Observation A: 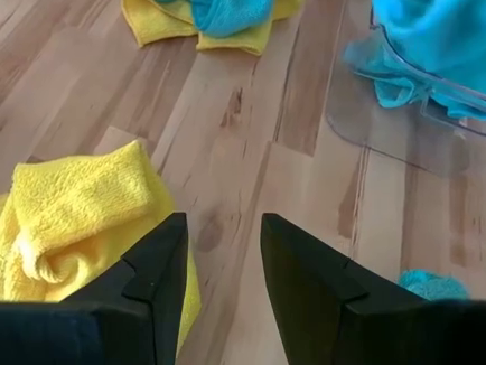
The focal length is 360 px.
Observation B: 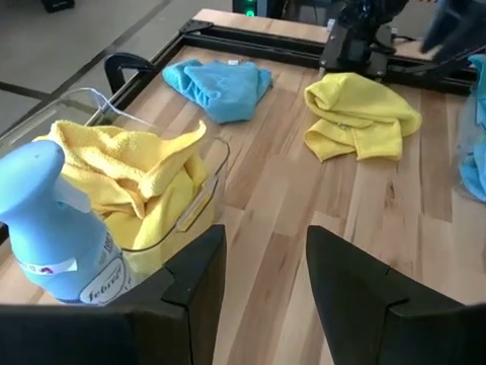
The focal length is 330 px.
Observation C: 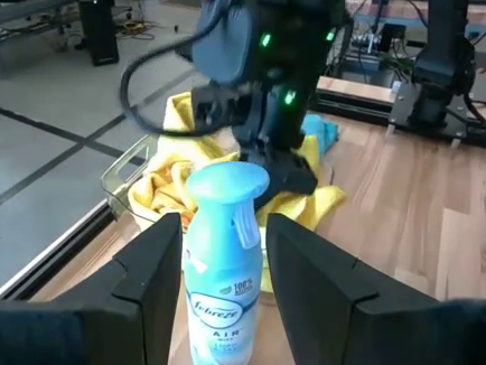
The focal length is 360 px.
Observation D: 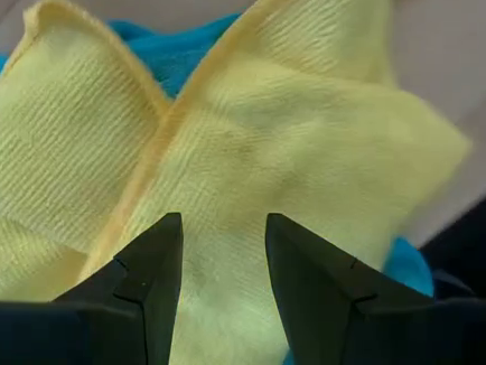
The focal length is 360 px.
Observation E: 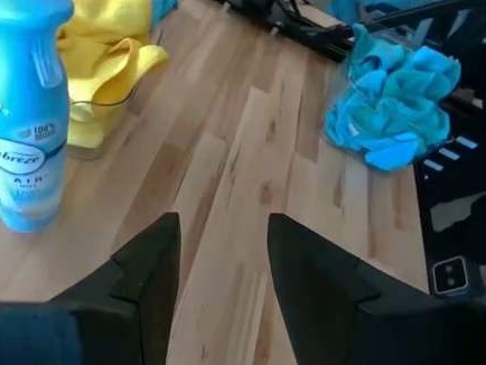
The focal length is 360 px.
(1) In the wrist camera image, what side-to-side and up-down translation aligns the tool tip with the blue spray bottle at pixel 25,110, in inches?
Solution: Jog 4.4 inches left and 0.6 inches up.
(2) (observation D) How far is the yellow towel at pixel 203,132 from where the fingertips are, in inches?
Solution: The gap is 1.3 inches.
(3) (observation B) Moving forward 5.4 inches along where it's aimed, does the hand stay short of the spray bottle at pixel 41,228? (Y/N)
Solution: N
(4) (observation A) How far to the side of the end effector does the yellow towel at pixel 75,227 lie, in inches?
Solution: 3.1 inches left or so.
